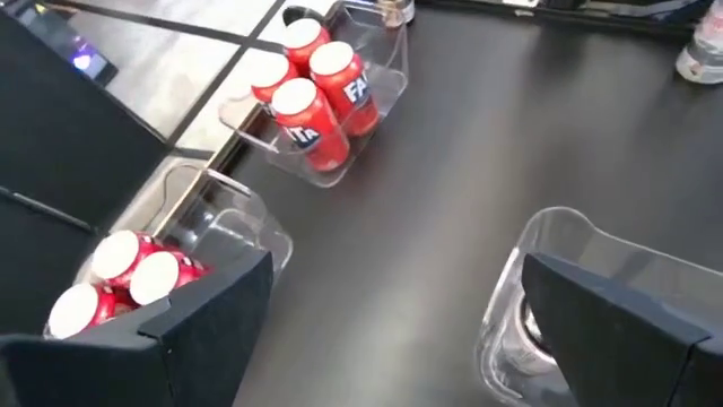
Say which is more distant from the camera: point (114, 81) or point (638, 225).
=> Point (114, 81).
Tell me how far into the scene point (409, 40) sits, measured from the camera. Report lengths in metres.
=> About 0.614 meters.
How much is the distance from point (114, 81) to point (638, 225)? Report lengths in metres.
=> About 2.871 meters.
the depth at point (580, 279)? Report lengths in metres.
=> About 0.085 meters.
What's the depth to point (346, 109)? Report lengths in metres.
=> About 0.478 meters.
